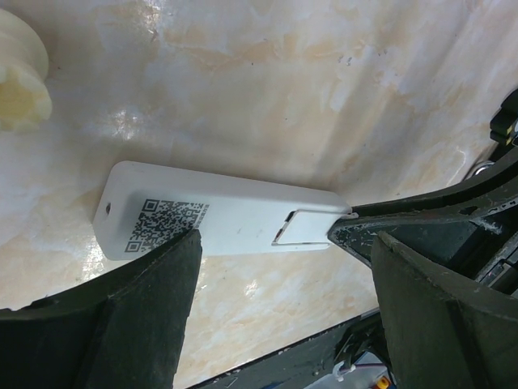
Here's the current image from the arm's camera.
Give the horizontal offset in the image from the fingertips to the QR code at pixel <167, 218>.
4.5 cm to the left
